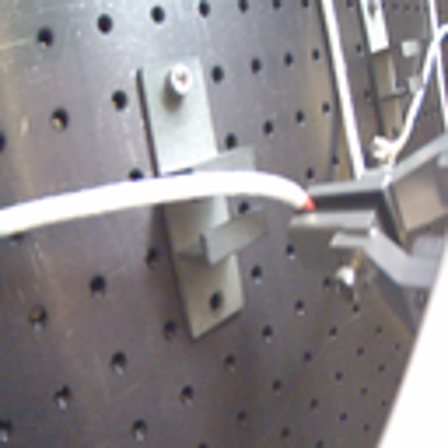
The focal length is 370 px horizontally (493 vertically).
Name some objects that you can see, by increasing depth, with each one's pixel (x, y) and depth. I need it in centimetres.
1. gray metal bracket: [204, 239], 12.8 cm
2. silver screw: [180, 78], 14.5 cm

